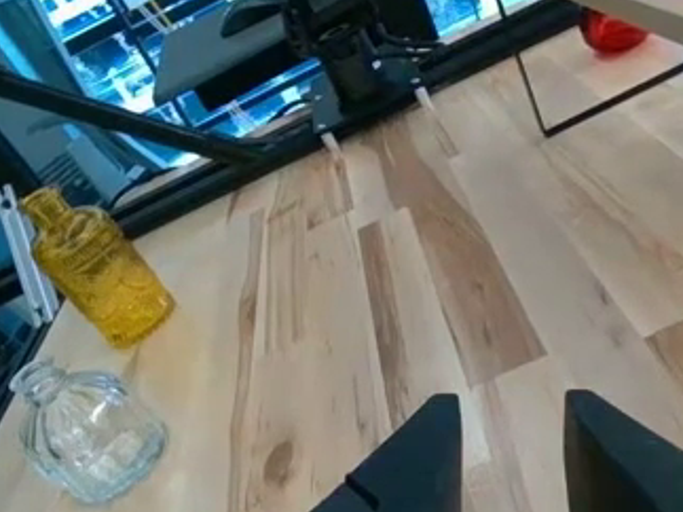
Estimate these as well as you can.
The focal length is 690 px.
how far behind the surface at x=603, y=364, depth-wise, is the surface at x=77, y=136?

1703 millimeters.

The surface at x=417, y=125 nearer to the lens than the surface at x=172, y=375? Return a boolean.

False

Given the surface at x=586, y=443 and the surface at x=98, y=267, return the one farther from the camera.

The surface at x=98, y=267.

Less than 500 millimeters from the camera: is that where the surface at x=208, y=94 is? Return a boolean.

False

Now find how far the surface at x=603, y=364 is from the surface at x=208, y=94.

911 millimeters.

